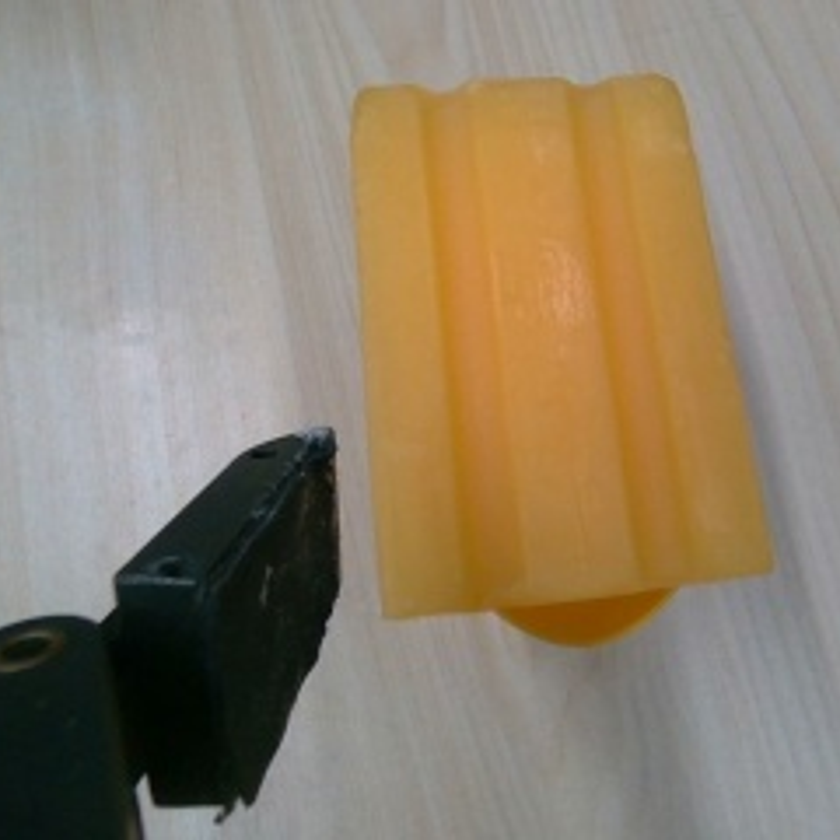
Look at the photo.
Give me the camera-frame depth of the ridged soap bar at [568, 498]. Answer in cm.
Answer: around 13.8 cm
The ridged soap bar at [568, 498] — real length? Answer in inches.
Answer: around 4.7 in
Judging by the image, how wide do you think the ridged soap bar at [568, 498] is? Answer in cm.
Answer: around 7.0 cm
